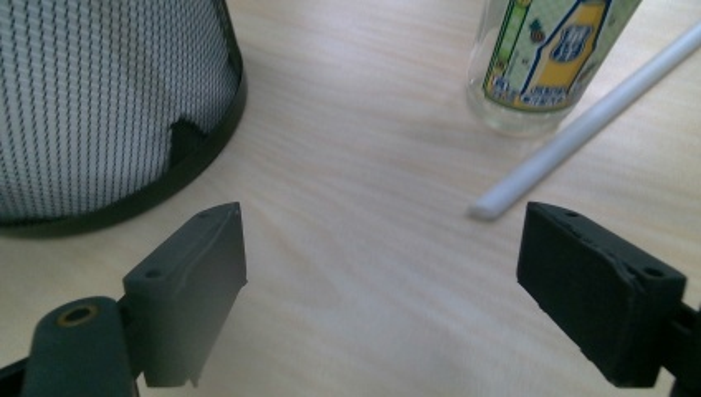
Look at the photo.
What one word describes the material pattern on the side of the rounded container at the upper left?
Mesh

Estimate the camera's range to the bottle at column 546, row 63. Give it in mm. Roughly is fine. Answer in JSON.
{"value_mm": 173}

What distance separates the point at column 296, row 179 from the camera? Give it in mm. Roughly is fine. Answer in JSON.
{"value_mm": 201}

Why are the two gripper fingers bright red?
They aren't red; both gripper fingers are black or very dark grey.

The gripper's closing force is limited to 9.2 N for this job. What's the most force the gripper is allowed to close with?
9.2 N

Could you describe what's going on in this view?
Two dark gripper fingers are spread apart over a pale wood-grain surface. Beyond them are a rounded container with a dark rim at the upper left, a clear glass item with a colourful label at the top right, and a thin pale stick lying diagonally beside it.

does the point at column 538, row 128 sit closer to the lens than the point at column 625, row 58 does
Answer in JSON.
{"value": true}

